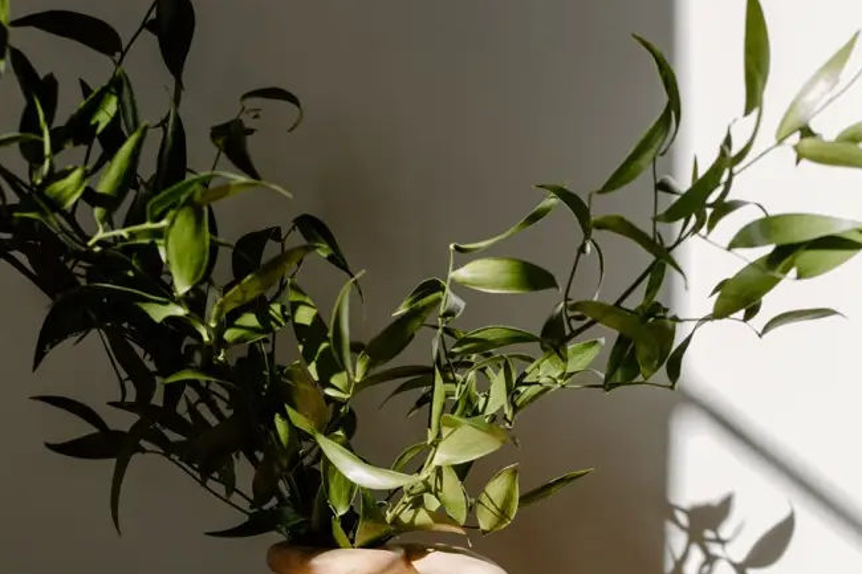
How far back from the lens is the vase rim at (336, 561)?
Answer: around 1000 mm
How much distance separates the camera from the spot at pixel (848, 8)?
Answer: around 1145 mm
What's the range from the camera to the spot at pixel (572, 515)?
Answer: around 1180 mm
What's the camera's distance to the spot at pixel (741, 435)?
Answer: around 1168 mm
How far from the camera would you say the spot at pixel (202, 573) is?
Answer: around 1188 mm
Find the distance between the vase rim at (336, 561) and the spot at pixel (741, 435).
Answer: around 265 mm
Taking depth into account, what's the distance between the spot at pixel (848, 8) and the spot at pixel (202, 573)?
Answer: around 444 mm
